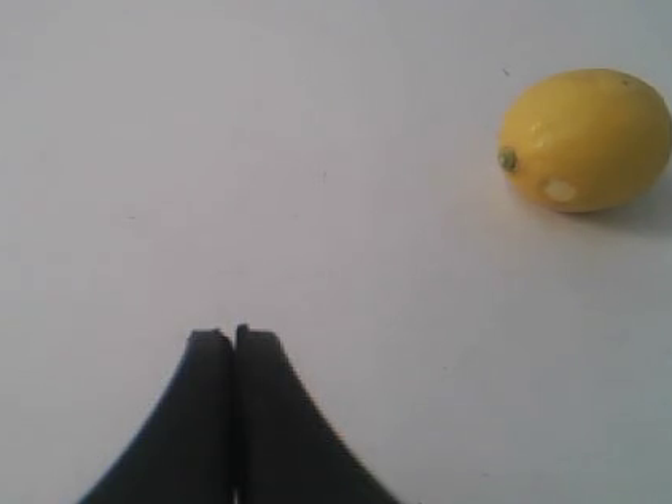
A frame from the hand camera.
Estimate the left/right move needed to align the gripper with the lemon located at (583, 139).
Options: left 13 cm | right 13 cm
right 13 cm
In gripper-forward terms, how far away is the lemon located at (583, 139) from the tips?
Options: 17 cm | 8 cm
17 cm
